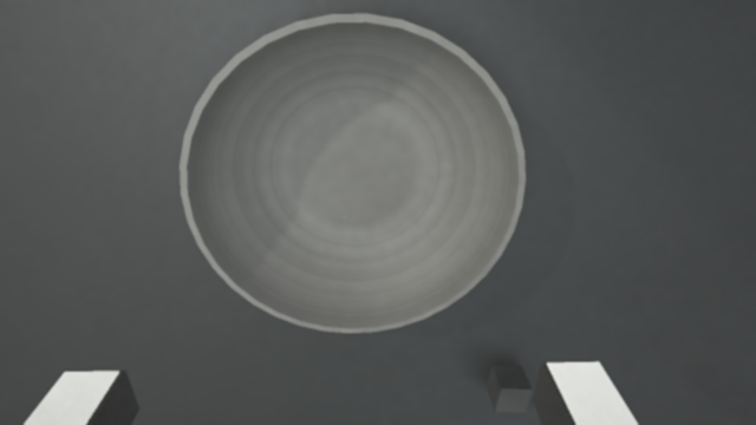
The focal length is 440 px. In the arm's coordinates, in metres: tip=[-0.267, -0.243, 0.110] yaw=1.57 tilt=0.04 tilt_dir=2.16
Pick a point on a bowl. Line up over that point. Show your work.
Bowl: pixel (352, 172)
Going straight down, the gripper lands at: (343, 178)
Gap right in the picture ≈ 0.004 m
Gap up in the picture ≈ 0.003 m
Picture right, in the arm's axes = (cos(yaw), sin(yaw)) = (cos(1.57), sin(1.57)) = (0.001, 1.000)
Picture up, in the arm's axes = (-sin(yaw), cos(yaw)) = (-1.000, 0.001)
Move = gap right × picture right + gap up × picture up = 0.004 × (0.001, 1.000) + 0.003 × (-1.000, 0.001) = (-0.003, 0.004) m
Goal = tip + move = (-0.267, -0.243) + (-0.003, 0.004) = (-0.270, -0.239) m
Distance to move = √((-0.003)² + 0.004²) = 0.005 m
Lined up to begin with (within 0.02 m)? 0.005 < 0.02, so yes
